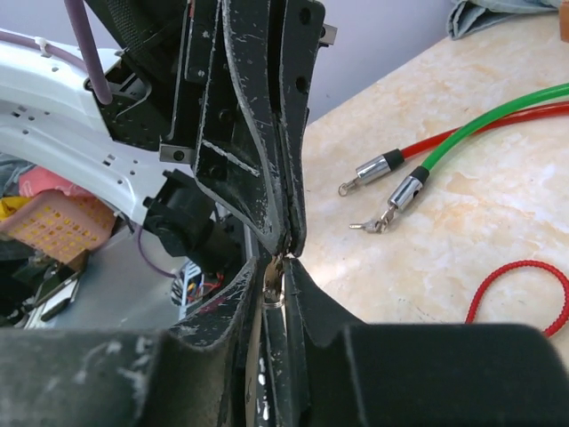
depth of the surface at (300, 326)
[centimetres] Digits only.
7.9
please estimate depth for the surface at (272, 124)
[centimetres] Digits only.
15.1
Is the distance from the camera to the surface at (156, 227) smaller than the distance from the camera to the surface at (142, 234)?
Yes
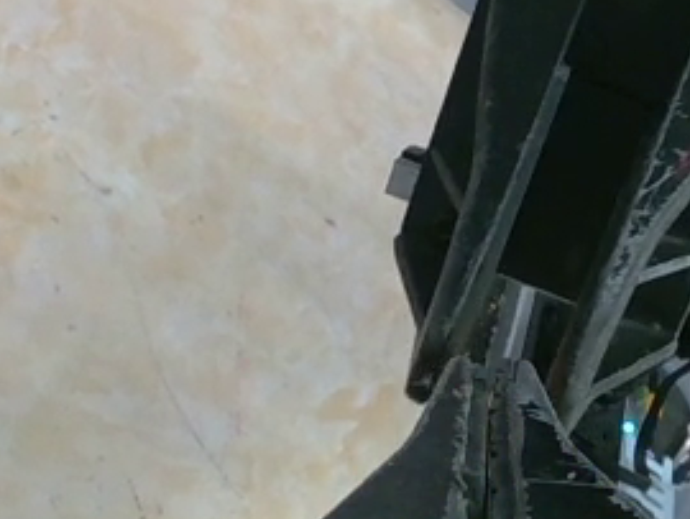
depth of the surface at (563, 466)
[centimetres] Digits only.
10.0
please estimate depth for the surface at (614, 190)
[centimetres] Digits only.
18.7
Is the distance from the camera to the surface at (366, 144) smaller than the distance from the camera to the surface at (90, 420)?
No
